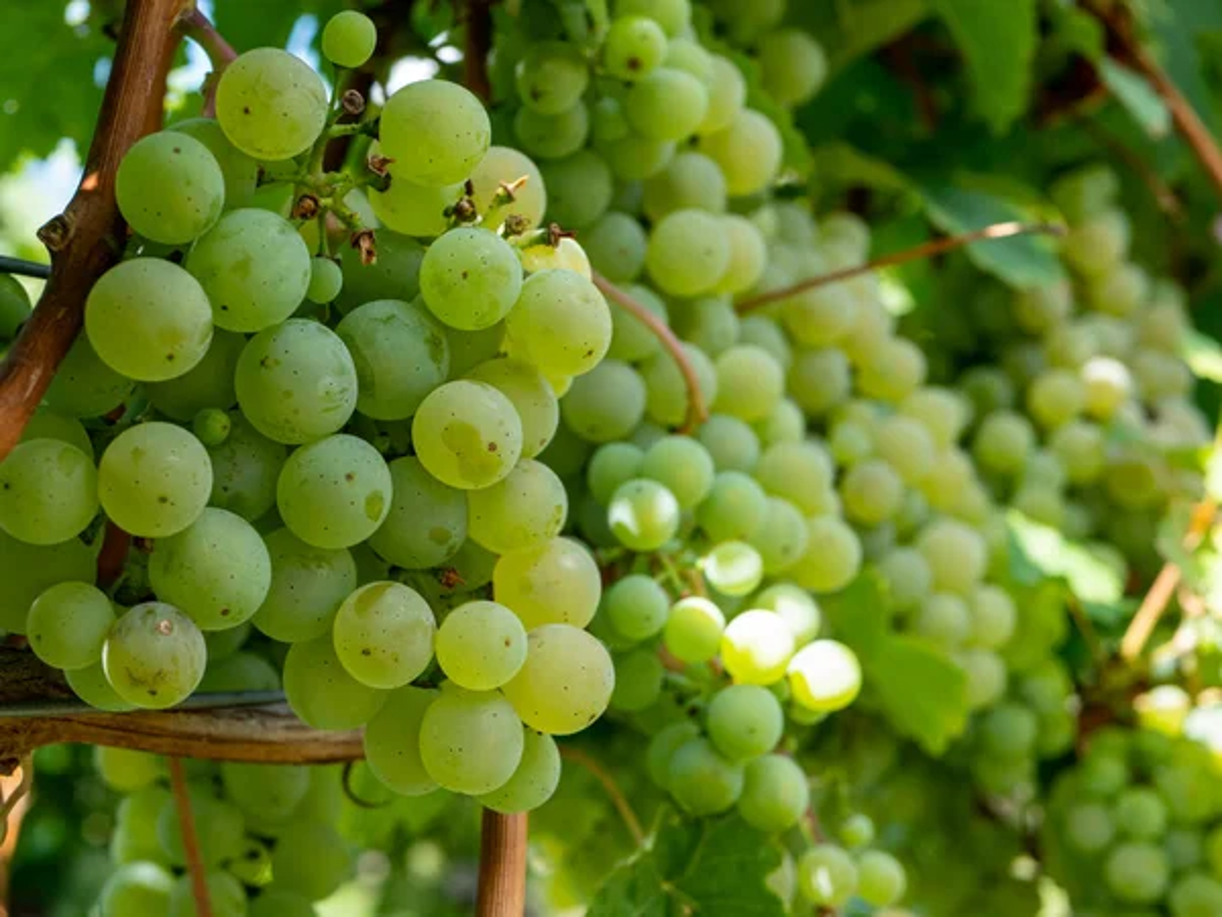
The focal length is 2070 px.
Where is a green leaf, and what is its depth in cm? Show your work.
Position in the image: (992, 251)
Edge pixels: (925, 186), (1056, 282)
Span in pixels = √((1056 − 925)² + (282 − 186)²) = 162 px
Physical span ≈ 3.5 cm
Distance = focal length × physical span ÷ span in pixels = 2070 × 3.5 ÷ 162 = 44.7 cm
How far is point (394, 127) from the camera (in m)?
0.249
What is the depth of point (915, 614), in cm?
39.2
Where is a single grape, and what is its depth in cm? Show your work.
Position in the image: (149, 320)
Edge pixels: (90, 290), (206, 349)
Span in pixels = √((206 − 90)² + (349 − 290)²) = 130 px
Physical span ≈ 1.5 cm
Distance = focal length × physical span ÷ span in pixels = 2070 × 1.5 ÷ 130 = 23.9 cm
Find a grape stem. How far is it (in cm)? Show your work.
Position in the image: (903, 259)
Edge pixels: (736, 304), (1062, 227)
Span in pixels = √((1062 − 736)² + (304 − 227)²) = 335 px
Physical span ≈ 6.3 cm
Distance = focal length × physical span ÷ span in pixels = 2070 × 6.3 ÷ 335 = 38.9 cm
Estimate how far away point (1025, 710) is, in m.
0.422
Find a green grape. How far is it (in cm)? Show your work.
Position in the image: (212, 569)
Edge pixels: (149, 563), (269, 577)
Span in pixels = √((269 − 149)² + (577 − 563)²) = 121 px
Physical span ≈ 1.4 cm
Distance = focal length × physical span ÷ span in pixels = 2070 × 1.4 ÷ 121 = 24.0 cm
